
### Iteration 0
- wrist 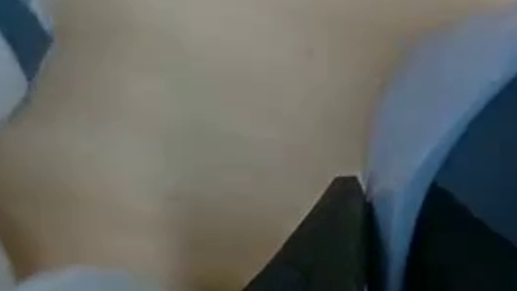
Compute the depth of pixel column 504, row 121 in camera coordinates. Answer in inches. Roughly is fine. roughly 7 inches

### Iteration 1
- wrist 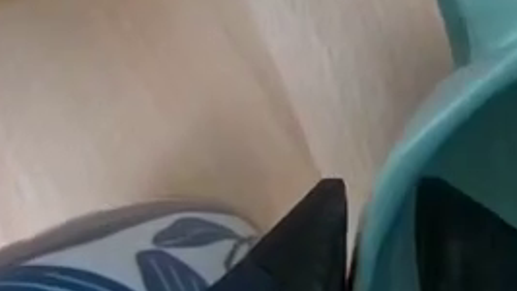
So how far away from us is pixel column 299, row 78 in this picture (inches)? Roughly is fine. roughly 8 inches
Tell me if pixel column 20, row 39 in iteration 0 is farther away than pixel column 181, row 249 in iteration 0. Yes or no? no
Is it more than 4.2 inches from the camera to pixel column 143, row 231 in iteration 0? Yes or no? yes
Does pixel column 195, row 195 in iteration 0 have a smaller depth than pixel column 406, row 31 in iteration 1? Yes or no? no
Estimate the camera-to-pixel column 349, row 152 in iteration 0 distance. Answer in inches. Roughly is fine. roughly 8 inches
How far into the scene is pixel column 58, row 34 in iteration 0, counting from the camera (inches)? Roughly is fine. roughly 8 inches
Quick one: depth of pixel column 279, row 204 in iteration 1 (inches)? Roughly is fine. roughly 8 inches
